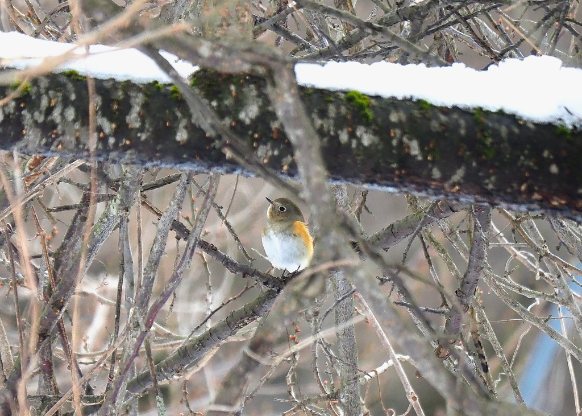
[request] Estimate the camera's range to the bird at x=287, y=237.
[A] 9 inches
[B] 34 inches
[C] 18 inches
[D] 5 inches
[reply] [B] 34 inches
[request] the bird at x=287, y=237 how wide
In inches, please. A rough figure will do.
[reply] 2 inches.
